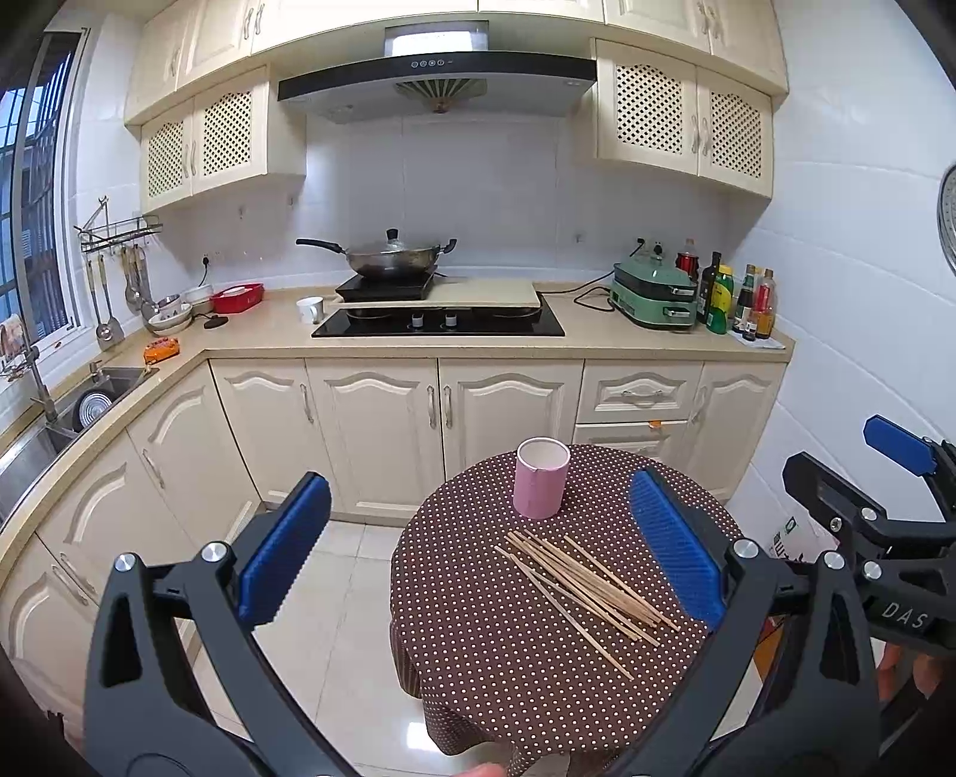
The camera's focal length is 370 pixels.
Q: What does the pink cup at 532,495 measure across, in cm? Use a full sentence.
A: The width across the pink cup at 532,495 works out to 7.7 cm.
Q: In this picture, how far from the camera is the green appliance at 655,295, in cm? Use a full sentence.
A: The green appliance at 655,295 appears at a camera distance of 104.3 cm.
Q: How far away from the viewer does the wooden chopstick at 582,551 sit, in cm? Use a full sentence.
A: The wooden chopstick at 582,551 appears at a camera distance of 48.0 cm.
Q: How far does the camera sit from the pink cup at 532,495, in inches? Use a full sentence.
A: The pink cup at 532,495 lies at roughly 20.8 in from the camera.
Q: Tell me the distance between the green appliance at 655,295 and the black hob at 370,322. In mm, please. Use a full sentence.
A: In the real scene, the green appliance at 655,295 and the black hob at 370,322 are separated by 903 mm, point to point.
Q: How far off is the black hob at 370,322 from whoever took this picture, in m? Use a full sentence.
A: The distance from the camera to the black hob at 370,322 is 1.123 m.
